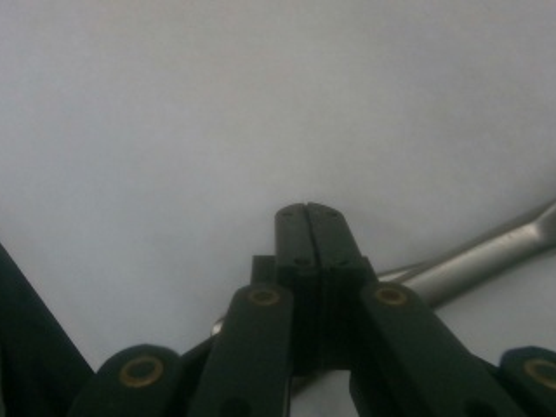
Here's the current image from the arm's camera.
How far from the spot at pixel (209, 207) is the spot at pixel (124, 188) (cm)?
Roughly 2.9 centimetres.
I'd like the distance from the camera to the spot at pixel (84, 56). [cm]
Roughly 12.7 centimetres.
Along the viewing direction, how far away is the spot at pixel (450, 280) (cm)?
Roughly 9.2 centimetres.
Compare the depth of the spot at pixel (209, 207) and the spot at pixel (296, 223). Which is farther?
The spot at pixel (209, 207).
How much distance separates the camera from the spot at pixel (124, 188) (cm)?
Roughly 12.1 centimetres.
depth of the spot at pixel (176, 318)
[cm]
Roughly 11.5 centimetres.
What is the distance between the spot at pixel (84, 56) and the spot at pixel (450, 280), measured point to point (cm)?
Roughly 13.3 centimetres.
